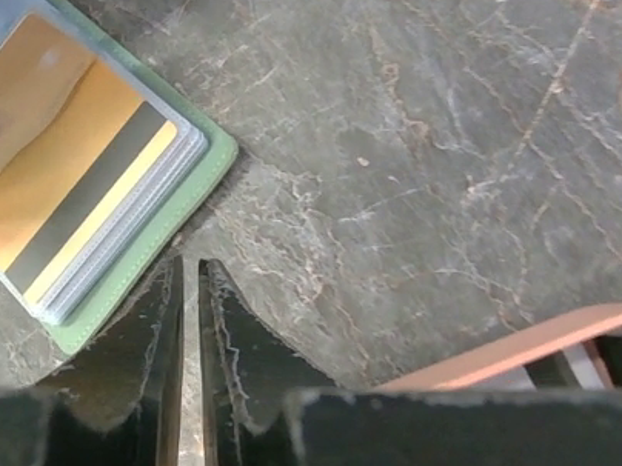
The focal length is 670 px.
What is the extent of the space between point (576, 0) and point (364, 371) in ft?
0.483

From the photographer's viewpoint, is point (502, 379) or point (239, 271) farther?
point (239, 271)

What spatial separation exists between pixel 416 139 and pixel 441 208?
0.026m

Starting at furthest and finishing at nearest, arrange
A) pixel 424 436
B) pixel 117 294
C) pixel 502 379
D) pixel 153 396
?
pixel 117 294 → pixel 502 379 → pixel 153 396 → pixel 424 436

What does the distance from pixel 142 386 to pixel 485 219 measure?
18.4 centimetres

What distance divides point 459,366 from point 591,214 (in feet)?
0.239

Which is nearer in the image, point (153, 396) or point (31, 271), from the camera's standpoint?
point (153, 396)

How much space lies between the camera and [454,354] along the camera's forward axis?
0.241 metres

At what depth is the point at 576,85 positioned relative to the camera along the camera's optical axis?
0.241 metres

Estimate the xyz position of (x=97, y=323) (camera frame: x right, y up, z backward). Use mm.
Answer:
(-80, -34, -242)

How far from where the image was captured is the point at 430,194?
9.58 inches

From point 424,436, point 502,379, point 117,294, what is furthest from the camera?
point 117,294

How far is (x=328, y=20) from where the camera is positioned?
0.816 feet

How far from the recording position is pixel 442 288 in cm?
24.2

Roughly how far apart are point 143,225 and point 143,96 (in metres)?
0.048

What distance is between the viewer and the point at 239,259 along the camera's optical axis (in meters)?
0.249

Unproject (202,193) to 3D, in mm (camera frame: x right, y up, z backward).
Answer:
(-41, 15, -249)

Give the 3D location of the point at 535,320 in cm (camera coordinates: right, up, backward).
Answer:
(7.3, -2.9, -23.9)

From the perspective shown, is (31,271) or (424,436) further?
(31,271)

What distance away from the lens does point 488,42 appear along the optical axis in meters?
0.244

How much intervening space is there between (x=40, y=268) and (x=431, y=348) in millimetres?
143

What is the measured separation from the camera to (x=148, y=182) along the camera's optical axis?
0.766 ft

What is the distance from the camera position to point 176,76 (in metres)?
0.253
